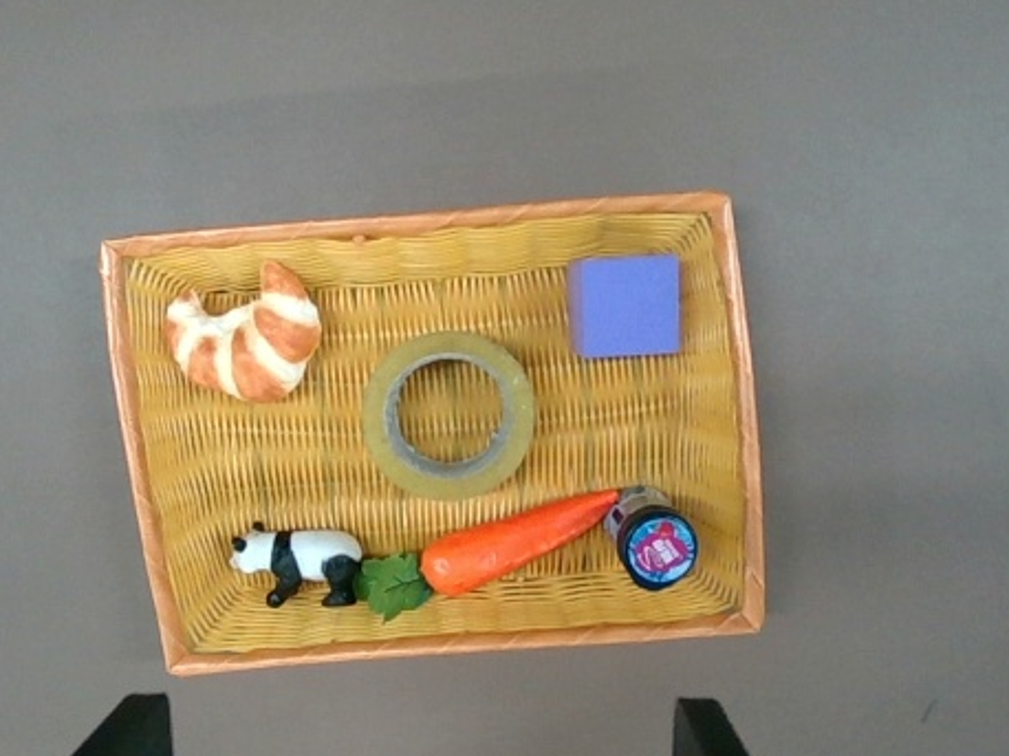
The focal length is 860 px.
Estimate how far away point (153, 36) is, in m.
0.57
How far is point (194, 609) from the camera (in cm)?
57.3
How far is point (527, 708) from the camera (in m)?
0.62
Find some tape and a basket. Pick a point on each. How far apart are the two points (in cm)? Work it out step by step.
Tape: pixel (441, 481), depth ≈ 56.0 cm
Basket: pixel (217, 461), depth ≈ 59.8 cm
Difference across the image ≈ 15.9 cm
Depth difference = 59.8 - 56.0 = 3.8 cm
Straight-line distance = √(difference across the image² + depth difference²) = √(15.9² + 3.8²) = 16.3 cm
